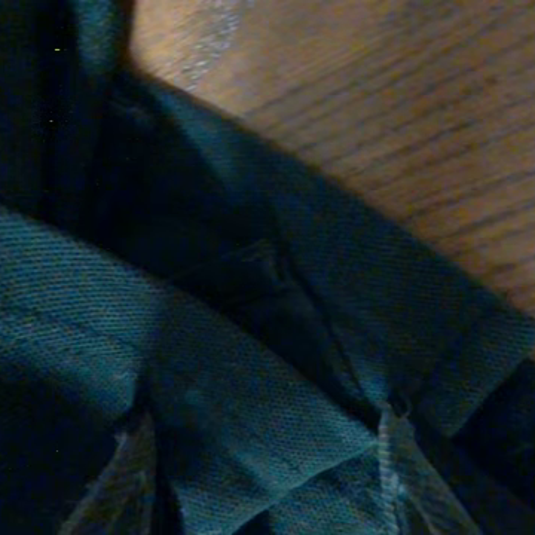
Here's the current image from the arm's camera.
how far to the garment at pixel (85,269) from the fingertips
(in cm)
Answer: 4.7 cm
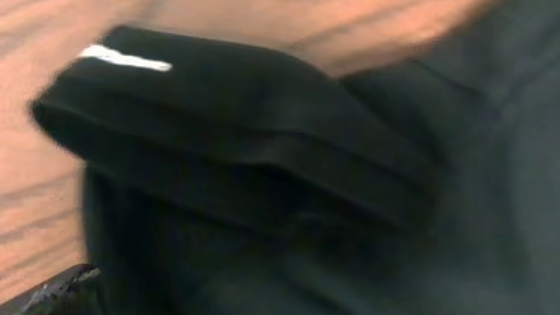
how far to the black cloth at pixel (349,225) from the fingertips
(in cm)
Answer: 9.1 cm
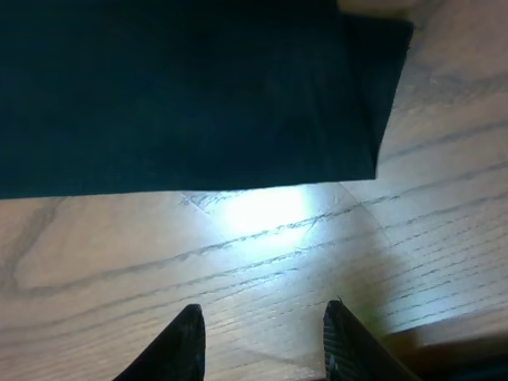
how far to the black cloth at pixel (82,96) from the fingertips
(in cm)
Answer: 11.6 cm
